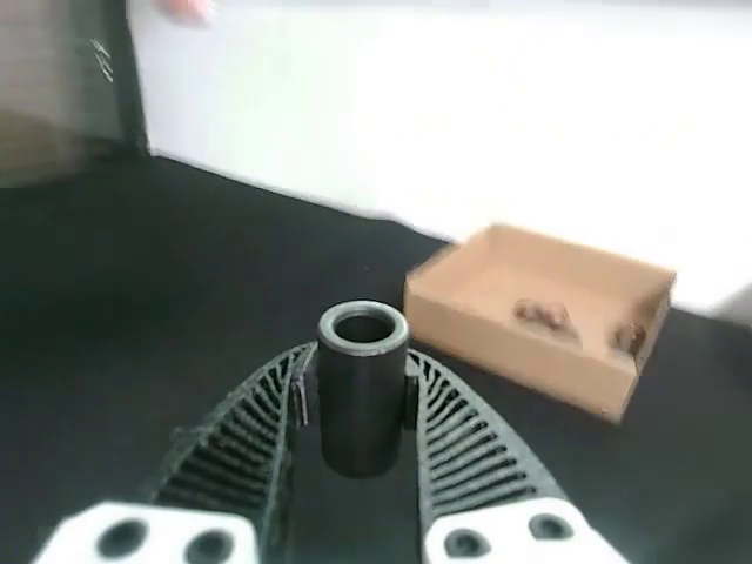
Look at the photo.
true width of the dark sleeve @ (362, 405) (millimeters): 19
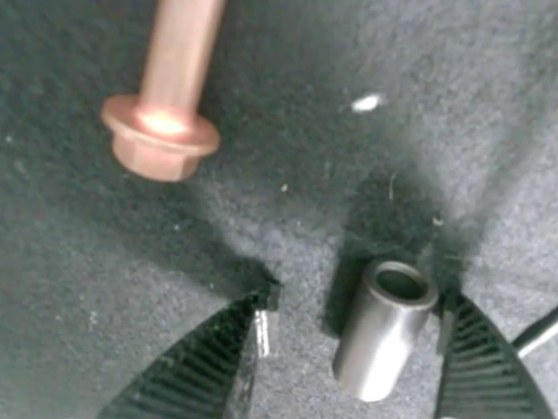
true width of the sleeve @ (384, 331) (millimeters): 20
